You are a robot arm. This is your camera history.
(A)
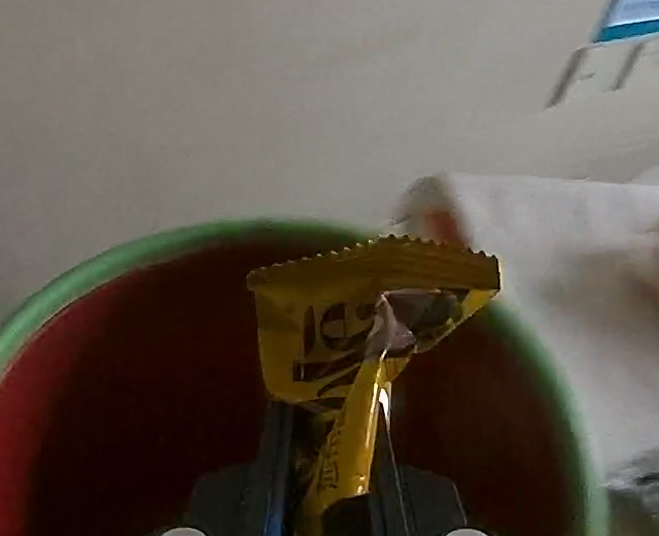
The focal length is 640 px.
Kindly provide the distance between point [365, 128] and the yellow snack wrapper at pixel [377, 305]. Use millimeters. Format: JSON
{"value_mm": 422}

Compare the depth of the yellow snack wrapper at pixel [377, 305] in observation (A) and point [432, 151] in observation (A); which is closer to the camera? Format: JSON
{"value": "yellow snack wrapper at pixel [377, 305] in observation (A)"}

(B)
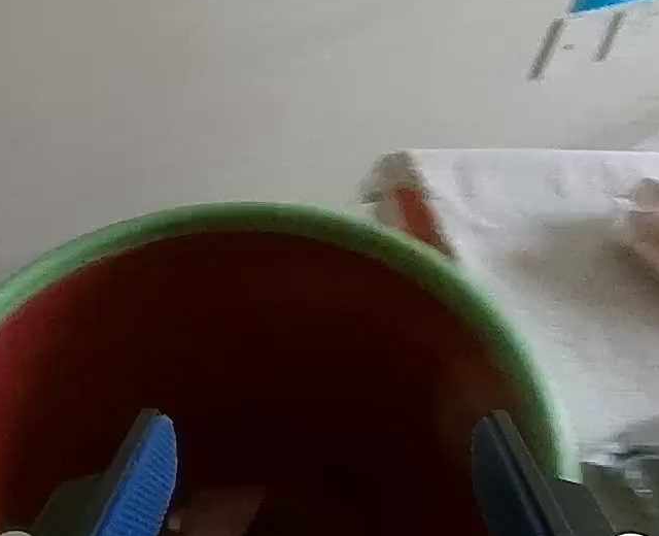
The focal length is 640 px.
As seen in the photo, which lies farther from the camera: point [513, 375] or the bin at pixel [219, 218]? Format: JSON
{"value": "bin at pixel [219, 218]"}

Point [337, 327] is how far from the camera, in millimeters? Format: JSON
{"value_mm": 296}

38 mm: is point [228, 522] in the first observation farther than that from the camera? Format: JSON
{"value": true}

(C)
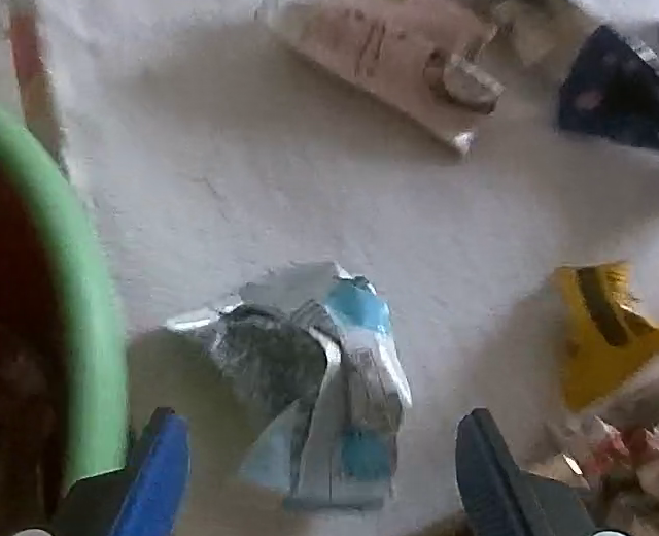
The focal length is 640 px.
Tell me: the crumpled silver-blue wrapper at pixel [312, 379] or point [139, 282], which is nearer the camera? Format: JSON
{"value": "crumpled silver-blue wrapper at pixel [312, 379]"}

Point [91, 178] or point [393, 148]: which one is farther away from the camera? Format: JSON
{"value": "point [393, 148]"}

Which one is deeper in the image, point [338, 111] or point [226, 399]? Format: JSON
{"value": "point [338, 111]"}

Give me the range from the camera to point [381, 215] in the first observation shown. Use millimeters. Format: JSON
{"value_mm": 664}

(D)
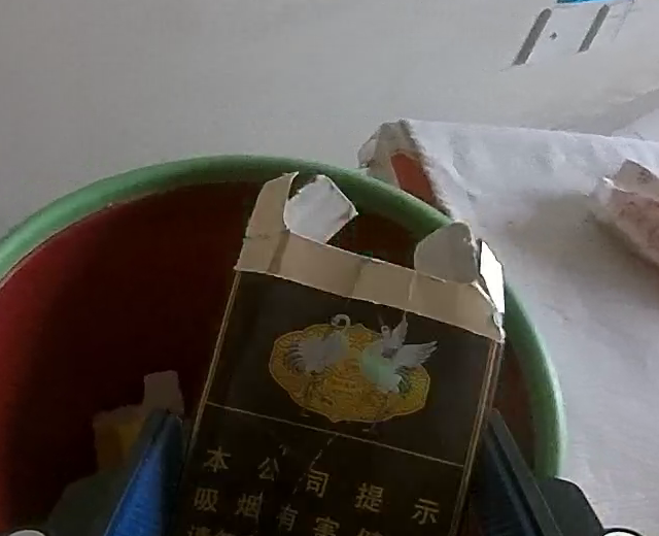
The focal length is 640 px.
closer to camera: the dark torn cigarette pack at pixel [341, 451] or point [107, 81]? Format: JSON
{"value": "dark torn cigarette pack at pixel [341, 451]"}

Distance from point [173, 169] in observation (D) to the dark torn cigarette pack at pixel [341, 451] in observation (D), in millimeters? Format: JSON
{"value_mm": 198}

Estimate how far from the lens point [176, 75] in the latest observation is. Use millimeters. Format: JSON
{"value_mm": 410}

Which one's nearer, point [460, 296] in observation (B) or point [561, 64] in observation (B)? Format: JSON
{"value": "point [460, 296] in observation (B)"}

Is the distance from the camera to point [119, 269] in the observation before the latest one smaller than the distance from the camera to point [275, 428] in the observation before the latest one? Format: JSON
{"value": false}

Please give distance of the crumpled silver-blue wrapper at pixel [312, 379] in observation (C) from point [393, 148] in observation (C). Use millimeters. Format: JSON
{"value_mm": 124}

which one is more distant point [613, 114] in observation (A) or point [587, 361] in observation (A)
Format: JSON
{"value": "point [613, 114] in observation (A)"}

